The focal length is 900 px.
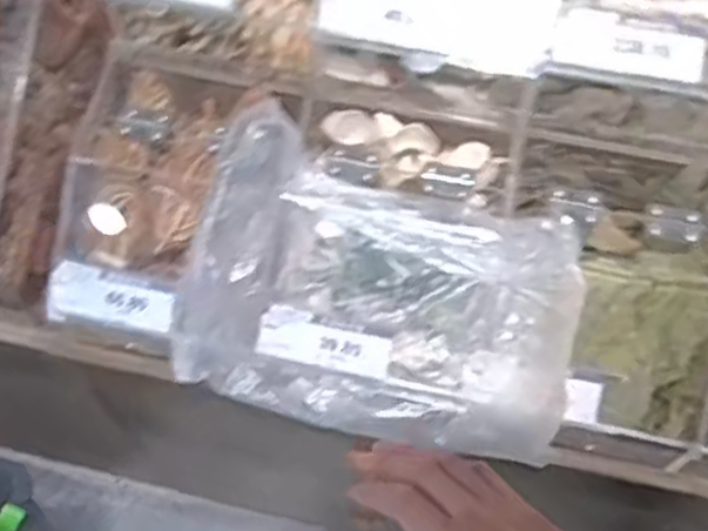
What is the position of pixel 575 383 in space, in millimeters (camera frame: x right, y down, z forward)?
(161, 86, 663)

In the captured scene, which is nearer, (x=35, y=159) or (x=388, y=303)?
(x=388, y=303)

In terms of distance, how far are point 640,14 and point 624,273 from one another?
19.0cm

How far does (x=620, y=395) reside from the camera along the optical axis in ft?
2.19

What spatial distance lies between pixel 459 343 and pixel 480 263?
6.1cm

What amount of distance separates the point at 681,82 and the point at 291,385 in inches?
14.00

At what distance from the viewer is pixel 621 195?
72.9 centimetres

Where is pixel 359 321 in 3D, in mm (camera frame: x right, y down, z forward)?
(4, 42, 676)

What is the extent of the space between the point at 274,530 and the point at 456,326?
0.76 metres

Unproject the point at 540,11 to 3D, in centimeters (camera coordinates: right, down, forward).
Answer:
(13.9, -18.9, 68.0)

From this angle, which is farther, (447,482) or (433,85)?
(433,85)

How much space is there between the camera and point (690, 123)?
690mm

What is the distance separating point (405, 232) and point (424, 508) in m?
0.24

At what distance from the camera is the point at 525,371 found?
0.67 m

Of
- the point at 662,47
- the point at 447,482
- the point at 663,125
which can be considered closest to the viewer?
the point at 447,482

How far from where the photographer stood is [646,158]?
71.9 cm

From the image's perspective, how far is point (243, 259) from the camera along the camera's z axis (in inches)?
26.24

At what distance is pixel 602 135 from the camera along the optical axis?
718 mm

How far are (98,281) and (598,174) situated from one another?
1.321 ft

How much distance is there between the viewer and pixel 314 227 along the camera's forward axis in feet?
2.26

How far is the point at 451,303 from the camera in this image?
0.67m

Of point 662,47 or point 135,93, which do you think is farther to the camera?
point 135,93

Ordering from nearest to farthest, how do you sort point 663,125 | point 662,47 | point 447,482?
point 447,482
point 662,47
point 663,125
